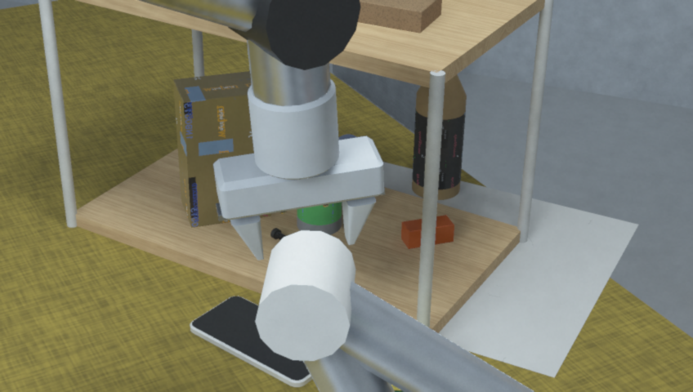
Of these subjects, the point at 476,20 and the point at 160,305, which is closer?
the point at 476,20

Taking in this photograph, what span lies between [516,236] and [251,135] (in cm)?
32.9

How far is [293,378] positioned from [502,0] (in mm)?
437

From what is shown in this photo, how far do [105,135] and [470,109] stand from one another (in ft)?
7.163

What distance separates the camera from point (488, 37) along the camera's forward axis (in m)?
1.058

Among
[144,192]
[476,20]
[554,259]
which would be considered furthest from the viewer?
[144,192]

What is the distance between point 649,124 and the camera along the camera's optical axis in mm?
3509

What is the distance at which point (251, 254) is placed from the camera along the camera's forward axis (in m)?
1.254

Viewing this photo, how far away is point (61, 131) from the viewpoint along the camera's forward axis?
4.160ft

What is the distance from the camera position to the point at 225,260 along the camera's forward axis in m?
1.243

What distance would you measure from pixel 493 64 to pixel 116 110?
2.357 m

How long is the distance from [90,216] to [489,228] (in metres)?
0.471

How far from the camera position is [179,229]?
1298 mm

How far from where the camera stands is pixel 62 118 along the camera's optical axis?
4.139 feet

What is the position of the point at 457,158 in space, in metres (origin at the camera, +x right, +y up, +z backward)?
(0.137, 0.047, -1.381)

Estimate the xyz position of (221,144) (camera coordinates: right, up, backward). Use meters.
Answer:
(-0.141, 0.058, -1.262)

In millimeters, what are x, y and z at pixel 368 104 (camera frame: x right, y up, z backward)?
(33, 136, -1648)

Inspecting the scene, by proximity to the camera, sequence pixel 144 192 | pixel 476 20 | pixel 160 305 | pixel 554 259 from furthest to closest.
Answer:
pixel 144 192 → pixel 554 259 → pixel 160 305 → pixel 476 20

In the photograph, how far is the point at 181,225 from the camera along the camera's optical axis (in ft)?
4.285

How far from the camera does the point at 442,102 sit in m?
0.988

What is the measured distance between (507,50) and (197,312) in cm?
273.4

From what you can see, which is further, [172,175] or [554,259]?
[172,175]

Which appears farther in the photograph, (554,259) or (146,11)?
(554,259)
